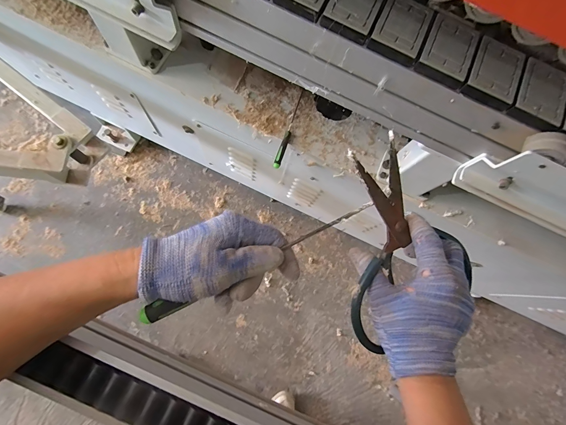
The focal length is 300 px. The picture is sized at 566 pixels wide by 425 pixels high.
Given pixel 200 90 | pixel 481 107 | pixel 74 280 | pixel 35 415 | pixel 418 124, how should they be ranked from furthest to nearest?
pixel 35 415 > pixel 200 90 > pixel 418 124 > pixel 481 107 > pixel 74 280

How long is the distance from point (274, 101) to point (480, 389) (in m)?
1.27

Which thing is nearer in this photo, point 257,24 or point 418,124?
point 257,24

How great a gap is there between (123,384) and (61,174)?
2.052 feet

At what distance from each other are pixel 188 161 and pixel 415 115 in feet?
3.38

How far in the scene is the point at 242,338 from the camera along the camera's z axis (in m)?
1.11

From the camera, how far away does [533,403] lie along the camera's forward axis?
1112mm

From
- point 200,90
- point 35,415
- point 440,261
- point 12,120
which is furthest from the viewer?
point 12,120

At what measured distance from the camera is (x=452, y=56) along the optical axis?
359 mm

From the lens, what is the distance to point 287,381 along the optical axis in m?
1.09

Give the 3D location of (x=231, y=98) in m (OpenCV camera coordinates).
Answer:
(-0.116, -0.256, 0.665)

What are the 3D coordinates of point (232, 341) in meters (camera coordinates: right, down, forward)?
(-0.190, 0.484, 1.107)

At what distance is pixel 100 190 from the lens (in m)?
1.20

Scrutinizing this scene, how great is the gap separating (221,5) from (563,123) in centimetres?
46.2

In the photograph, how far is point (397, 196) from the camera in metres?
0.28

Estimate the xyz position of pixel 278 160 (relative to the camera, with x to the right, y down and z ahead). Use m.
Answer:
(-0.010, -0.112, 0.637)

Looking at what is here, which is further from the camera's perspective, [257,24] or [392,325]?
[257,24]

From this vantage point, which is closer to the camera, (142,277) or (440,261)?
(142,277)

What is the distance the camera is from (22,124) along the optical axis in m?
1.28

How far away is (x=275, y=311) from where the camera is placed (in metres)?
1.14

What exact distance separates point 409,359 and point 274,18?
0.42 metres

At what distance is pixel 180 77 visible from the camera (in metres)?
0.68

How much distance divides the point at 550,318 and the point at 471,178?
79.1 centimetres
